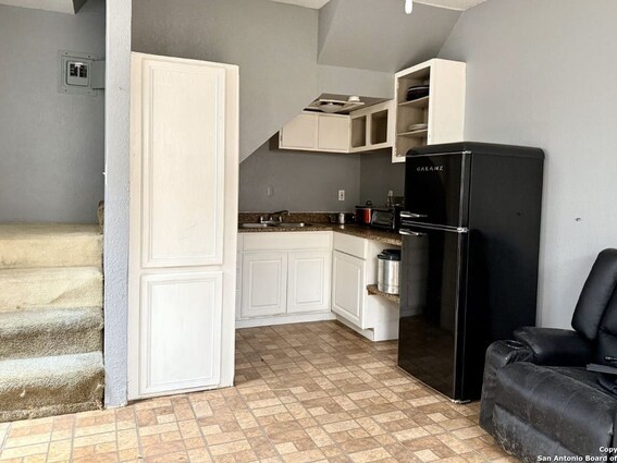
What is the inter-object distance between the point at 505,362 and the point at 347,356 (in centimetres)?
151

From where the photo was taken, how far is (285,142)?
4.67 meters

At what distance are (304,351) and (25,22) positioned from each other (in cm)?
307

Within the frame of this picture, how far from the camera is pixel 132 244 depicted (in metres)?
2.77

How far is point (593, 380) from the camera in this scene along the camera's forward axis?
6.88 ft

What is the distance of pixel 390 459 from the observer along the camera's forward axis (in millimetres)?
2276

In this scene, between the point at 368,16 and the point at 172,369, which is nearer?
the point at 172,369

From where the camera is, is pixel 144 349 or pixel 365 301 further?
pixel 365 301

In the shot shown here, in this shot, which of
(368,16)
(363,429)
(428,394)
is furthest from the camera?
(368,16)

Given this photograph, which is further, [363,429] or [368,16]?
[368,16]

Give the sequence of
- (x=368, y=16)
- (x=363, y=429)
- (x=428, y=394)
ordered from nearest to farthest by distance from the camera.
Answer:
(x=363, y=429) < (x=428, y=394) < (x=368, y=16)

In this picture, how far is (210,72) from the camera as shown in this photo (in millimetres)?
2873

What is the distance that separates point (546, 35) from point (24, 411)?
3.64m

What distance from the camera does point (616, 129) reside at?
2641 millimetres

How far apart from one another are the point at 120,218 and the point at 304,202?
259 centimetres

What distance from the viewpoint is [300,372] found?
3.36 m

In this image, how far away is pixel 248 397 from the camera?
2933mm

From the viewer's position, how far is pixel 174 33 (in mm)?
3405

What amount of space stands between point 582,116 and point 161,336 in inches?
107

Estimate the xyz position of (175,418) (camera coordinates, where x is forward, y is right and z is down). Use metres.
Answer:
(2.63, -0.70, 0.99)

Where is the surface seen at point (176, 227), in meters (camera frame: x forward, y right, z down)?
(2.87, -0.76, -0.03)

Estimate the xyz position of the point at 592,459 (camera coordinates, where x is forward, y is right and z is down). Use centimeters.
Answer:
(184, 105, 84)

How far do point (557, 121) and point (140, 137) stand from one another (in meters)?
2.43
